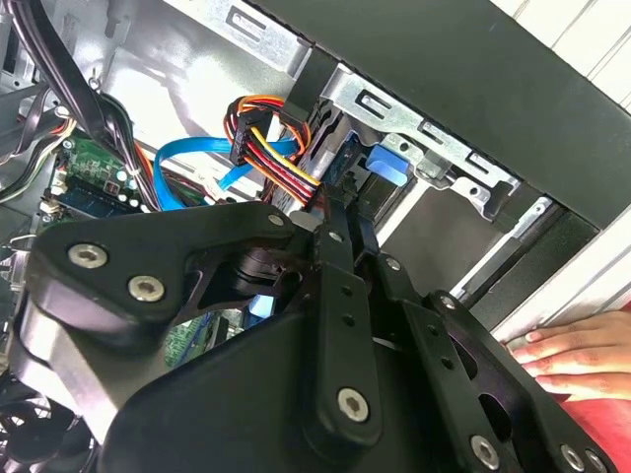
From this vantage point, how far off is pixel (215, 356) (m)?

0.072 m

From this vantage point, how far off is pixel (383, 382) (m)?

0.084 m

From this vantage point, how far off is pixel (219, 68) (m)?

0.282 m

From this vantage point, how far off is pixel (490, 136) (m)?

0.133 m

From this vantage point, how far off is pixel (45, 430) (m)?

0.326 m

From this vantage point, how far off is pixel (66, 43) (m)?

0.216 m

